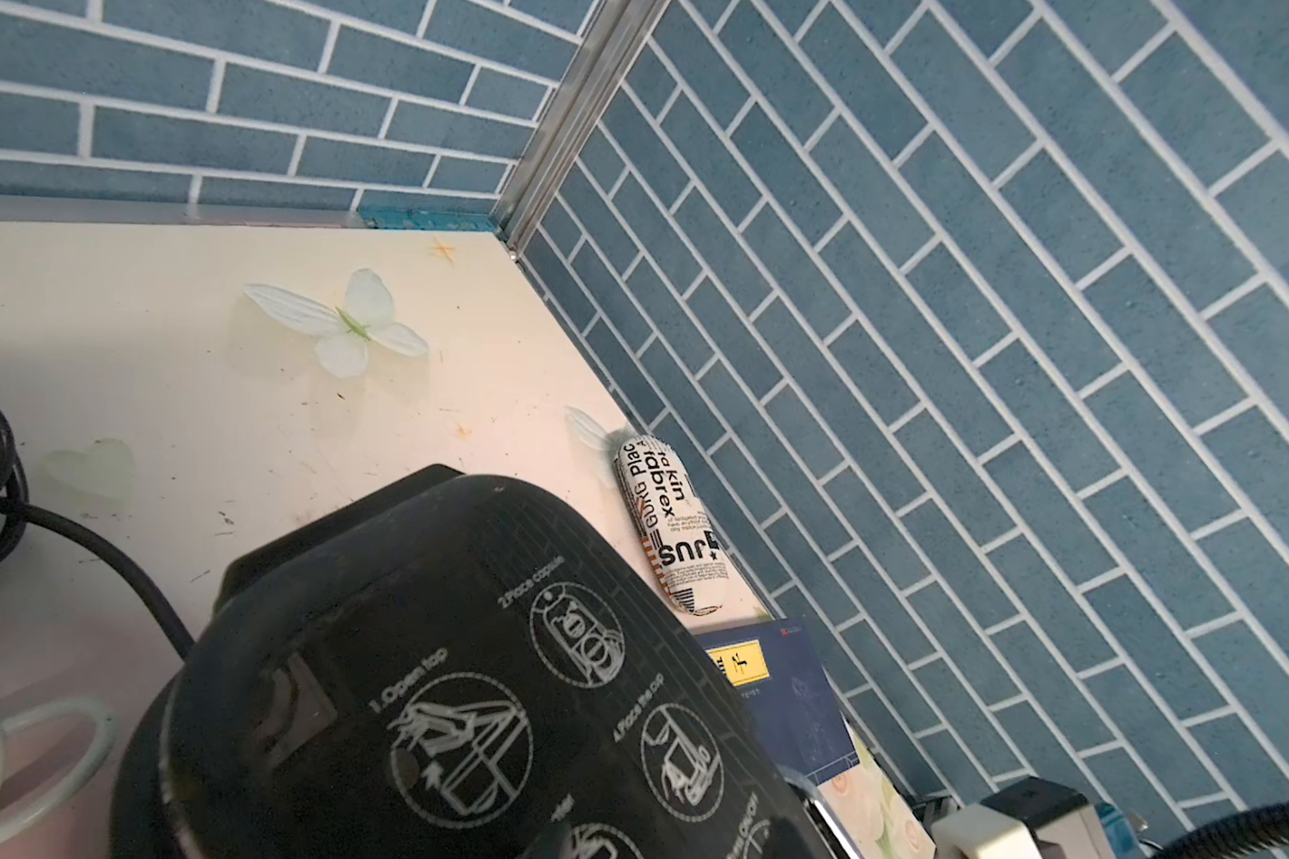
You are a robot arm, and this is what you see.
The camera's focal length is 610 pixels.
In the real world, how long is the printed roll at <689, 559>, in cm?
15.4 centimetres.
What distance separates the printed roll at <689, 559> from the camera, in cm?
49.3 centimetres.
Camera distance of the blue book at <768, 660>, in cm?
52.7 centimetres.
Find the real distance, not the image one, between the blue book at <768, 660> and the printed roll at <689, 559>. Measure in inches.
4.6 inches.
